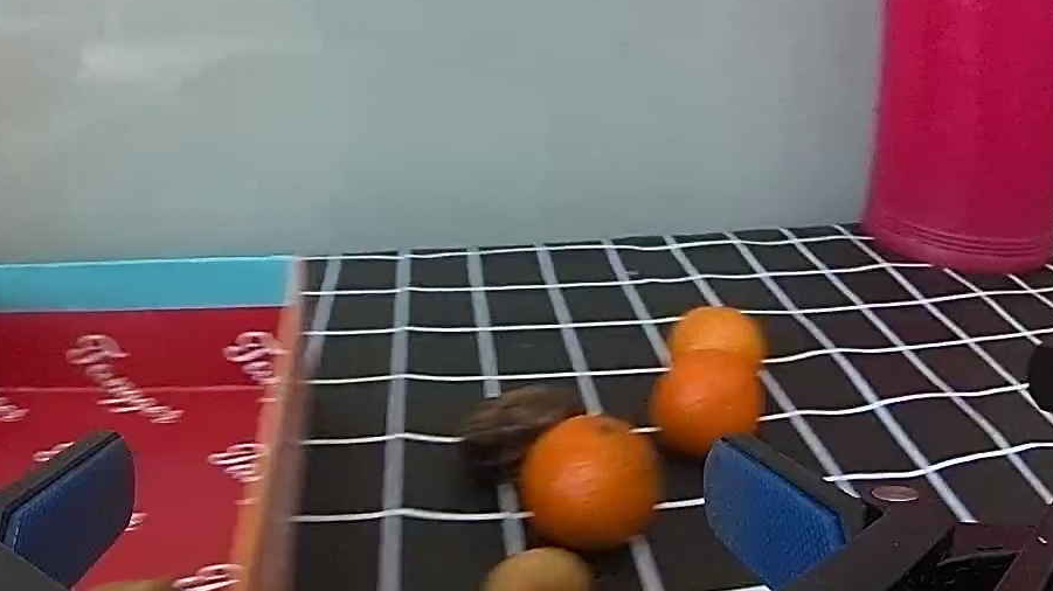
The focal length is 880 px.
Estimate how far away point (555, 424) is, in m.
0.282
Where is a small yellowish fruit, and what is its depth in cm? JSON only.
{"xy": [538, 581], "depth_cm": 21.4}
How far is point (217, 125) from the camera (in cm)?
53.0
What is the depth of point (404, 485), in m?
0.296
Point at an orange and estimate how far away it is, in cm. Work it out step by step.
Pixel: (590, 481)
Endpoints: (519, 483), (660, 483)
Size in the image = 660 - 519 = 141 px
Physical size ≈ 4.3 cm
Distance from the camera = focal length × physical size / size in the image = 880 × 4.3 / 141 = 26.8 cm
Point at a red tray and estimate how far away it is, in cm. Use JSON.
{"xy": [97, 359], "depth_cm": 35.1}
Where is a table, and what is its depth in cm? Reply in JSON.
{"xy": [950, 359], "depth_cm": 34.8}
